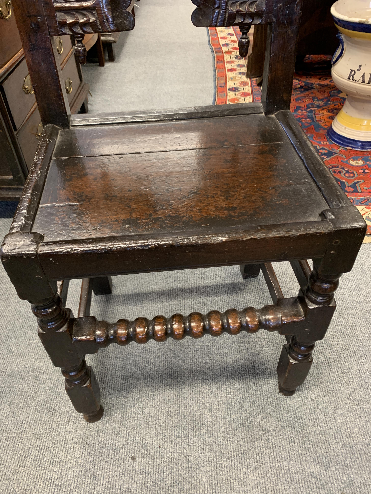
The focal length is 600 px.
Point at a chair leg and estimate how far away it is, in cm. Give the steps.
Position in the image: (68, 356)
Edges: (43, 300), (96, 421)
Size in pixels = √((96 - 43)² + (421 - 300)²) = 132 px
True size ≈ 21.4 cm
Distance from the camera = focal length · true size / size in pixels = 600 · 21.4 / 132 = 97.3 cm
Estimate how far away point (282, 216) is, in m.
0.90
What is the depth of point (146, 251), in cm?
86.0
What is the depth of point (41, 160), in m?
1.01
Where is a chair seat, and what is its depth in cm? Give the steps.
Position in the image: (175, 191)
Edges: (42, 199), (316, 187)
Size in pixels = √((316 - 42)² + (199 - 187)²) = 274 px
True size ≈ 43.8 cm
Distance from the camera = focal length · true size / size in pixels = 600 · 43.8 / 274 = 95.9 cm
